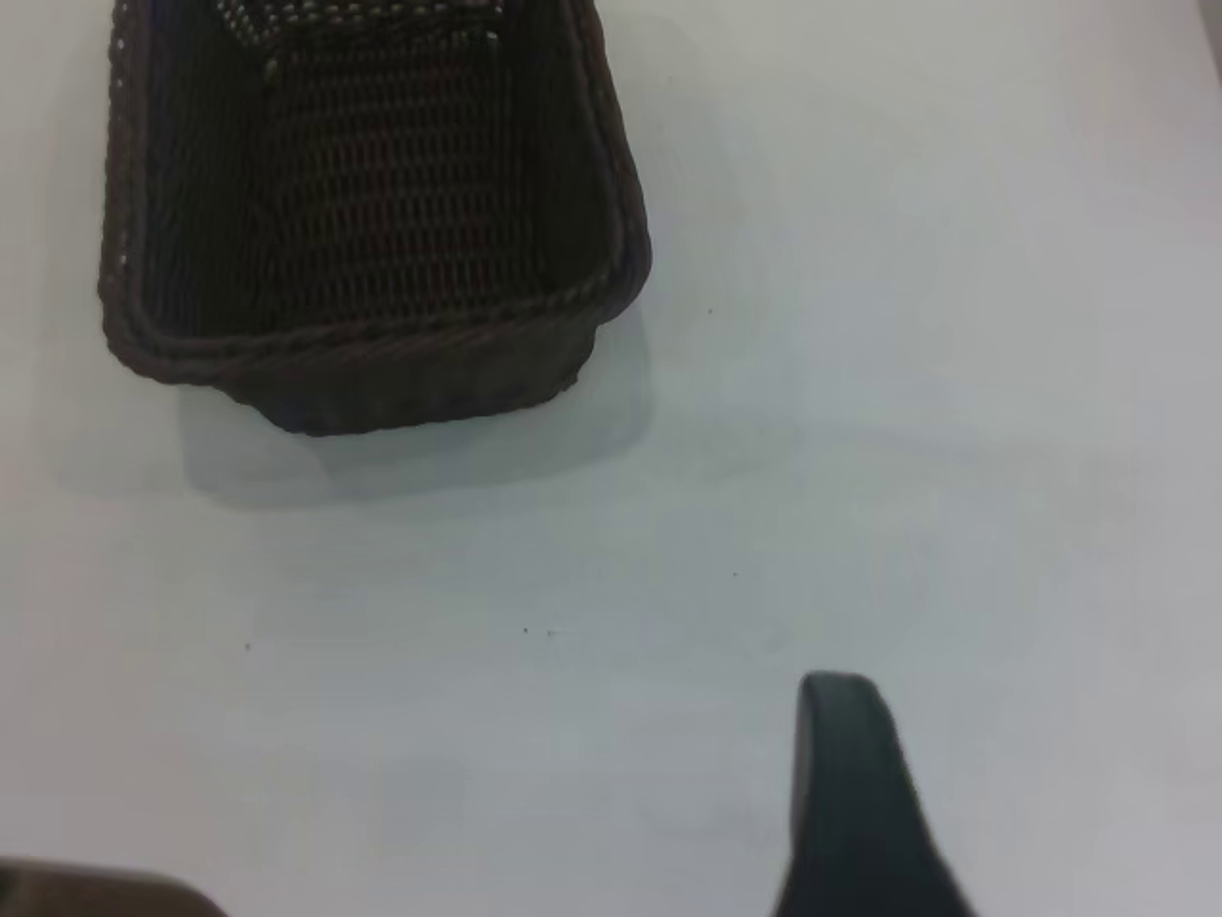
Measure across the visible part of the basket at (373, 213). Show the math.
Physical size ≈ 19.7 cm
Edges: (104, 218), (646, 218)
Size in pixels = 646 - 104 = 542 px
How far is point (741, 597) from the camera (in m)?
0.472
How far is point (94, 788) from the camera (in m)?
0.425
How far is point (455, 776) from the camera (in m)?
0.431
